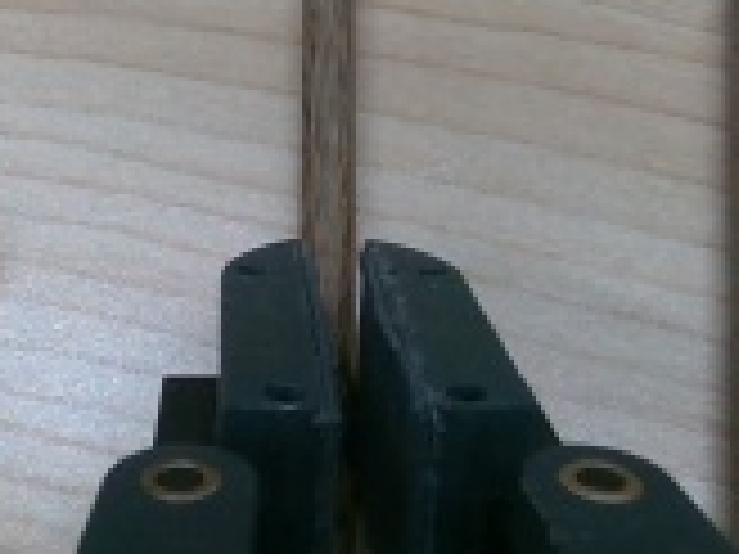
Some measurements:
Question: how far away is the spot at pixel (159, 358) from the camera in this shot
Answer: Approximately 0.117 metres

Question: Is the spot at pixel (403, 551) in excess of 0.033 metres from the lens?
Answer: Yes

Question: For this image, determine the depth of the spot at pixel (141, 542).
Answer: Approximately 0.061 metres

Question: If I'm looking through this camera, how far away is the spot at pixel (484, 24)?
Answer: Approximately 0.137 metres

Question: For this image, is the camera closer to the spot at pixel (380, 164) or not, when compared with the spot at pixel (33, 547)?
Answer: No

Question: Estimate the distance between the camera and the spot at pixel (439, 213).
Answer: Approximately 0.126 metres

